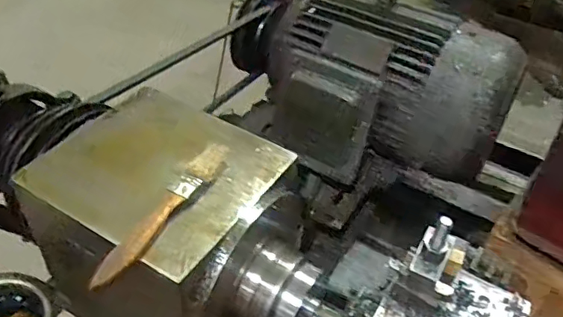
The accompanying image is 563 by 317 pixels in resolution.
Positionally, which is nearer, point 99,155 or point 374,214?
point 99,155

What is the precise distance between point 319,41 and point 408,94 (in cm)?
13.4

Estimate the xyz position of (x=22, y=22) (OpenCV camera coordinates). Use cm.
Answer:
(-58.3, -30.4, 119.4)

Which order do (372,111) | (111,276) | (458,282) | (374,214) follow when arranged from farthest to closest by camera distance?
(374,214) → (372,111) → (458,282) → (111,276)

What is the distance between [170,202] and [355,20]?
37.9 centimetres

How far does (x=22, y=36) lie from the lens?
1.18 metres

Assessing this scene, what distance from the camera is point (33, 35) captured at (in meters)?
1.21

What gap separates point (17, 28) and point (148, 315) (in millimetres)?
914

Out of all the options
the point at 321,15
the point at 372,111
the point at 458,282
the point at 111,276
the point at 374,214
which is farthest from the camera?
the point at 374,214

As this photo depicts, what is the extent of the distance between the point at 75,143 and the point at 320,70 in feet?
0.94

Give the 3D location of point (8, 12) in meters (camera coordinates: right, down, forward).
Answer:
(-0.593, -0.317, 1.155)

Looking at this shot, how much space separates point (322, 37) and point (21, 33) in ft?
2.72

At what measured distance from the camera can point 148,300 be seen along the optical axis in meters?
0.52

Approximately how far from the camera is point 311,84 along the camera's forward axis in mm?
608

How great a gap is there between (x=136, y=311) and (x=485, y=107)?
1.415ft

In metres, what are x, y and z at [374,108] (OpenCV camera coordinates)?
(0.104, -0.056, 0.595)

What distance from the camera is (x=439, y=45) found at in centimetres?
62.4

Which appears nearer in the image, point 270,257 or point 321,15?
point 270,257

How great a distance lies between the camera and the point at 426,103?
609mm

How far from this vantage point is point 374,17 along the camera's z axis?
26.07 inches

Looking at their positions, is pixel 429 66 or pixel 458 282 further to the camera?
pixel 429 66

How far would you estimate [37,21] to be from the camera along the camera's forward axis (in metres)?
1.21

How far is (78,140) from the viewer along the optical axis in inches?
17.94
